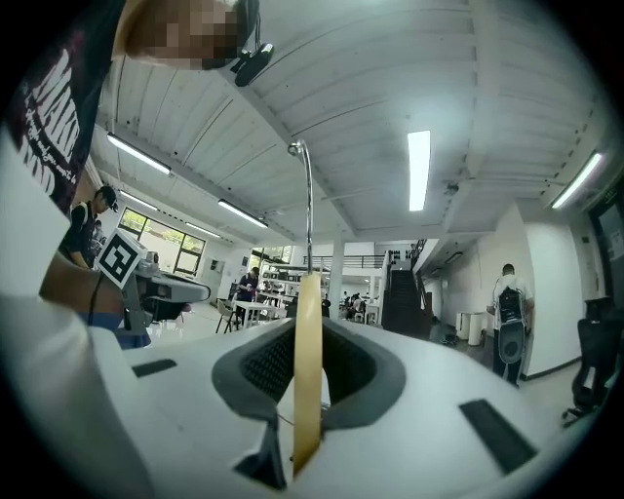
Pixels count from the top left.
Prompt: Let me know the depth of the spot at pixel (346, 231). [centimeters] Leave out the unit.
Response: 367.4

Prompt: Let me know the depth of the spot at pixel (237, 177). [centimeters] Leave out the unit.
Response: 221.0

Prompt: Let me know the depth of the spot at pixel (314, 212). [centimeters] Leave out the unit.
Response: 304.8

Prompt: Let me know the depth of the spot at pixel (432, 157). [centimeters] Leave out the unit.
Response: 129.0

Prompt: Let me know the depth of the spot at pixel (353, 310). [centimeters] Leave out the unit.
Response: 517.9

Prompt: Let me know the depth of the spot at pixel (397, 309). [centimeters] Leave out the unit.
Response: 492.2

